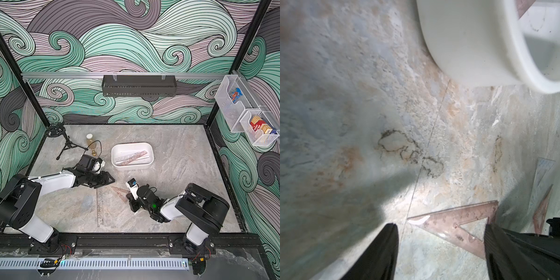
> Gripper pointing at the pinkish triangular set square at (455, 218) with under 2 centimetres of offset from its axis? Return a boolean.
false
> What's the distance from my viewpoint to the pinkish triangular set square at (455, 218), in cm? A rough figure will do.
Around 15 centimetres.
